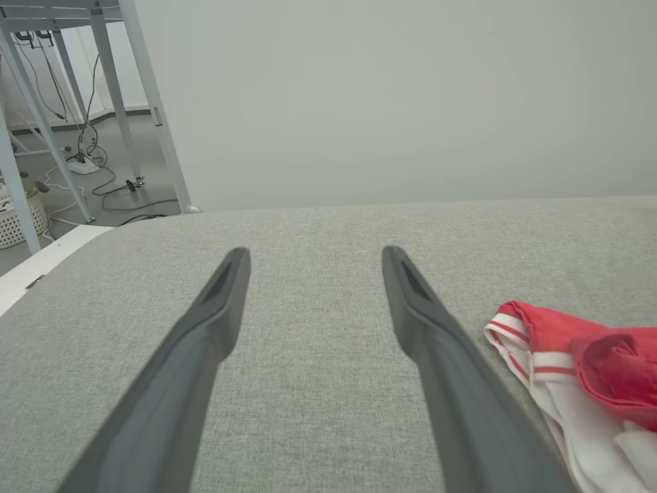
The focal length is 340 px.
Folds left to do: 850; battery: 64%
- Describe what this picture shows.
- Two grey gripper fingers reach over a grey fabric-like surface with a crumpled red and white cloth item at the right, and a metal frame and cables on the floor behind at the left.
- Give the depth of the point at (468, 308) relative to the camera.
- 10.7 inches
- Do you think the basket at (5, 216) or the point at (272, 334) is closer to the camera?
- The point at (272, 334)
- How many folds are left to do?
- 850 folds
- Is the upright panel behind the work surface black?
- No, it's whitish.
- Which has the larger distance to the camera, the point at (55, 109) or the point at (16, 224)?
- The point at (55, 109)
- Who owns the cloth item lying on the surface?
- I can't tell from the photo who owns it.
